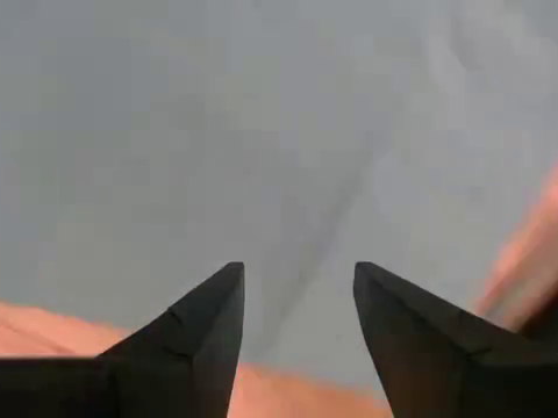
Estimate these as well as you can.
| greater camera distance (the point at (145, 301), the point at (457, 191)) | the point at (457, 191) |
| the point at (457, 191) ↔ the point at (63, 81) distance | 0.186 meters |
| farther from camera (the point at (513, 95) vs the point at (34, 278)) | the point at (513, 95) |
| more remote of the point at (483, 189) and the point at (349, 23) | the point at (483, 189) |
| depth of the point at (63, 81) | 0.127 meters |
